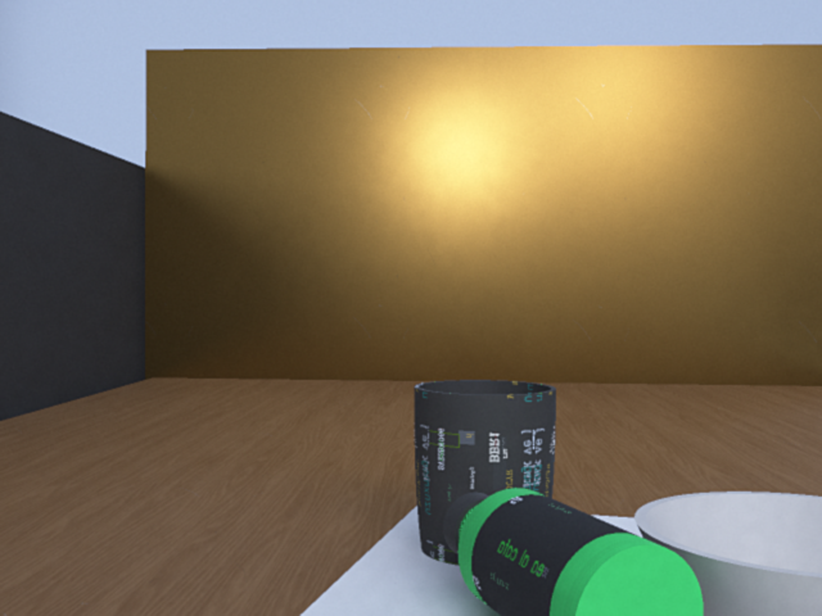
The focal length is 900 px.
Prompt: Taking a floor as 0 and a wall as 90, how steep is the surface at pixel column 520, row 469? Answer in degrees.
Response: 88

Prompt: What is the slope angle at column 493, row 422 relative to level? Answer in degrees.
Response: 90

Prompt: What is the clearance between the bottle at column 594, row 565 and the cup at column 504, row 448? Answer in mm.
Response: 9

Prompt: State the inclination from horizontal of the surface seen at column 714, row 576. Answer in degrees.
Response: 62

